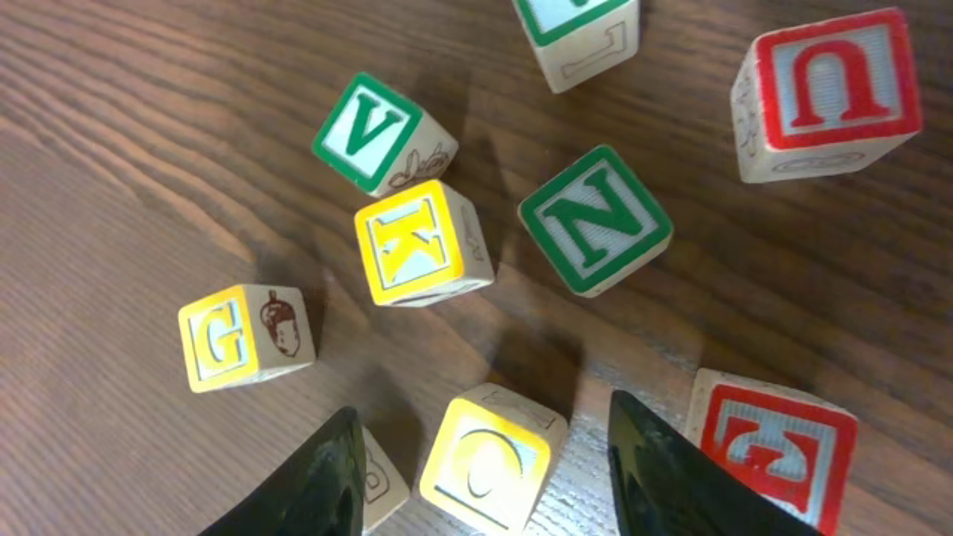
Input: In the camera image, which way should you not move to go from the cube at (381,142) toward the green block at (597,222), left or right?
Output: left
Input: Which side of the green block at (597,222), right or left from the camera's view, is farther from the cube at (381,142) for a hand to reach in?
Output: right
